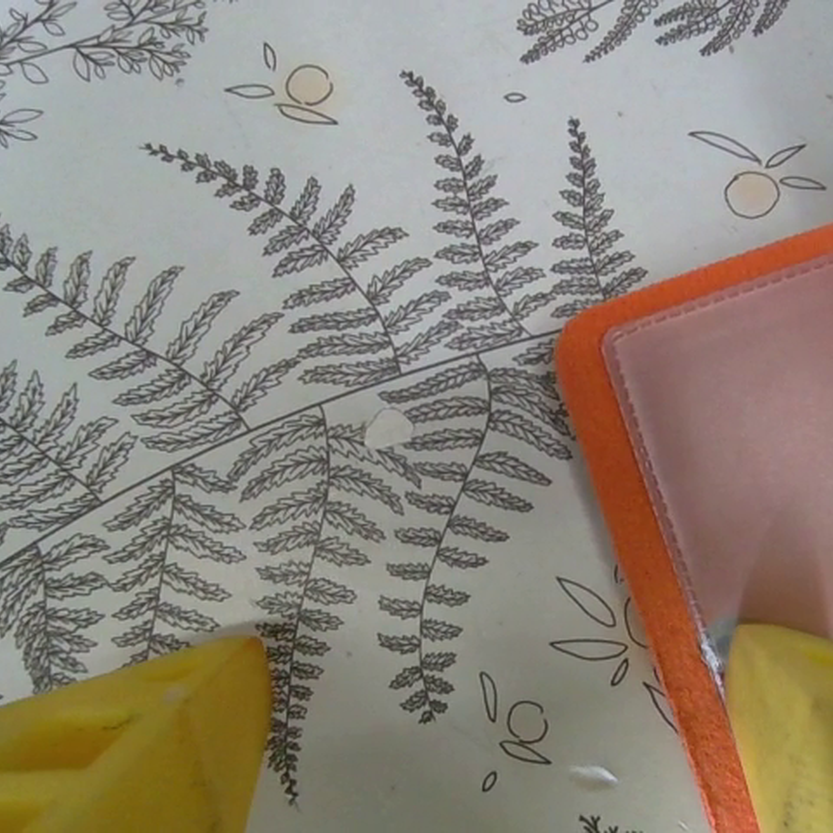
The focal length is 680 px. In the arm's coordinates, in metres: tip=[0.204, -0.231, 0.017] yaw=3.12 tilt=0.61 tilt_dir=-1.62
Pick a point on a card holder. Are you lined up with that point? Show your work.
Card holder: at (826, 417)
Going straight down, the gripper lands at: (497, 658)
Offset right in the picture ≈ 0.047 m
Offset up in the picture ≈ 0.033 m
Picture right, in the arm's axes = (cos(yaw), sin(yaw)) = (cos(3.12), sin(3.12)) = (-1.000, 0.022)
Picture up, in the arm's axes = (-sin(yaw), cos(yaw)) = (-0.022, -1.000)
Move = offset right · picture right + offset up · picture up = 0.047 · (-1.000, 0.022) + 0.033 · (-0.022, -1.000) = (-0.048, -0.032) m
Target = tip + move = (0.204, -0.231) + (-0.048, -0.032) = (0.156, -0.263) m
Distance to move = √((-0.048)² + (-0.032)²) = 0.058 m
Lined up (within 0.02 m)? 0.058 ≥ 0.02, so no
